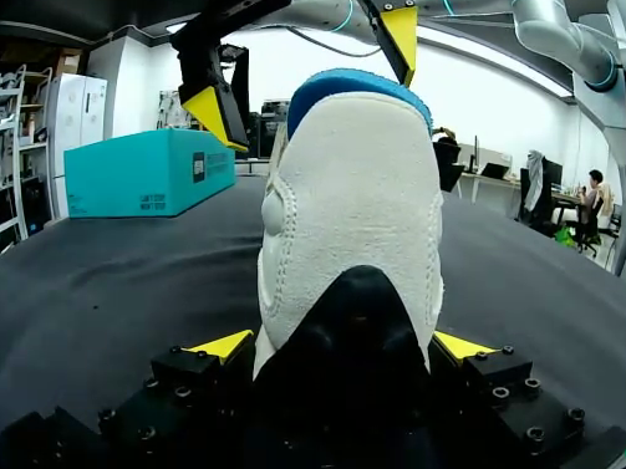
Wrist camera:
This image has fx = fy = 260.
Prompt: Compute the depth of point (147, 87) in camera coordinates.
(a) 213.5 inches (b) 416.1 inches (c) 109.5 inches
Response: c

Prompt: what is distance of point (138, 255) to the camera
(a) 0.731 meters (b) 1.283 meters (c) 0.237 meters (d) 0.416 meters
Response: c

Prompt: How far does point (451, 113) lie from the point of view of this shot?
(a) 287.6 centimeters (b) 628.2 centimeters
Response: a

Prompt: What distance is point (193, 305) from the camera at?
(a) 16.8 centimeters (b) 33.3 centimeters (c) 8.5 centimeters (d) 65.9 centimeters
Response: a

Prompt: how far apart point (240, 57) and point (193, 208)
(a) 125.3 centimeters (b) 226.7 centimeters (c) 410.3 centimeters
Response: b

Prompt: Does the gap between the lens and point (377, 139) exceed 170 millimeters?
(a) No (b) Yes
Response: a

